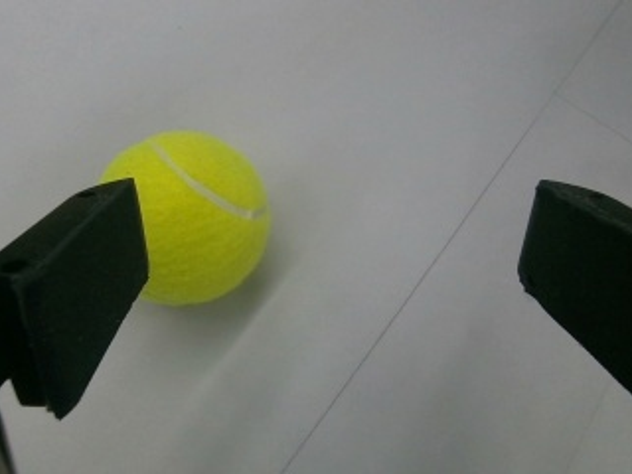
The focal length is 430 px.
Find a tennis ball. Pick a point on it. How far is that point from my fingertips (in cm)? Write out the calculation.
Where the fingertips would meet: pixel (325, 218), depth ≈ 10.8 cm
Tennis ball: pixel (192, 216), depth ≈ 14.2 cm
Ahead = object depth − fingertip depth = 14.2 − 10.8 = 3.4 cm
Right of the fingertips ≈ -4.2 cm
Down from the fingertips ≈ -0.2 cm
Distance = √(ahead² + right² + down²) = √(3.4² + (-4.2)² + (-0.2)²) = 5.4 cm
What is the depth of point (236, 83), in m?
0.232
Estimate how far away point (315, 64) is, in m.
0.240
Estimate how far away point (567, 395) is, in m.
0.188
